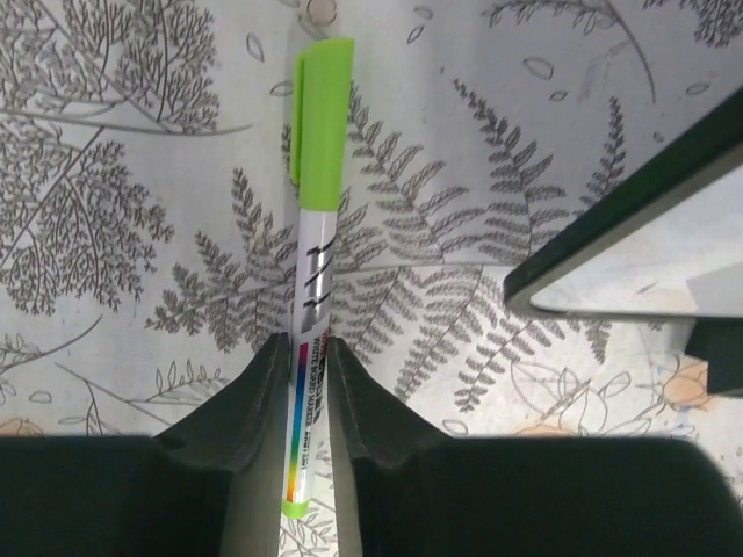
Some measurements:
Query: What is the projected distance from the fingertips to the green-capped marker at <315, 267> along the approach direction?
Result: 1.2 cm
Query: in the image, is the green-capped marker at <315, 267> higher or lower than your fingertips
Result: higher
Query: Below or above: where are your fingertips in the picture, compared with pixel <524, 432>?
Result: above
